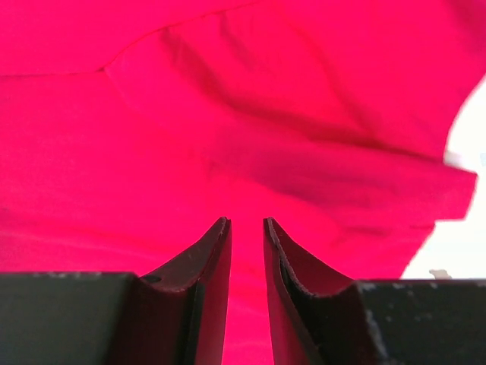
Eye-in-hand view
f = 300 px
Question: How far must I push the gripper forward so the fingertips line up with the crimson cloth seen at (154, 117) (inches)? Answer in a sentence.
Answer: Measured along the approach axis, the fingertips are short of the crimson cloth seen at (154, 117) by 2.5 in.

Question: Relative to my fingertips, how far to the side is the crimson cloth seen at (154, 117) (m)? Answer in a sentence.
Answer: The horizontal offset in the image from the tool tip to the crimson cloth seen at (154, 117) is 0.055 m to the left.

